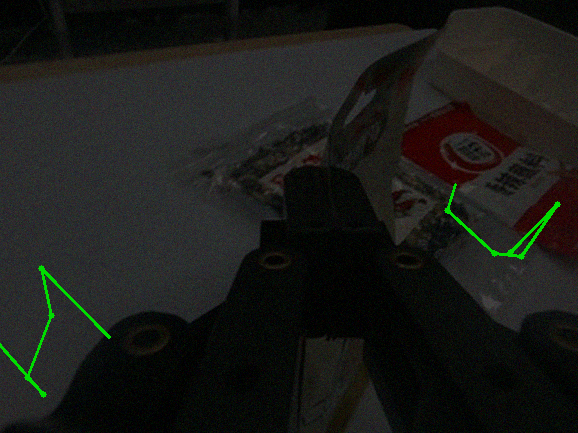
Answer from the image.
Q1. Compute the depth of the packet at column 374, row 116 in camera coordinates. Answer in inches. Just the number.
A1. 5.9

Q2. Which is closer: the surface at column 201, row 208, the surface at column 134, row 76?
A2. surface at column 201, row 208

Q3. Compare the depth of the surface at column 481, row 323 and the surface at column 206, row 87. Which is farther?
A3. surface at column 206, row 87

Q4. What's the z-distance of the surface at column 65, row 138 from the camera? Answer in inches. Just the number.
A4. 13.4

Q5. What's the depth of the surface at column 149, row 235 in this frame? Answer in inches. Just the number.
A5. 11.0

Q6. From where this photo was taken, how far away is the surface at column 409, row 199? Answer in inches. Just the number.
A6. 13.2

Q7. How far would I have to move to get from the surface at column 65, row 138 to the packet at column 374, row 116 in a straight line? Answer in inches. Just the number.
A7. 11.7

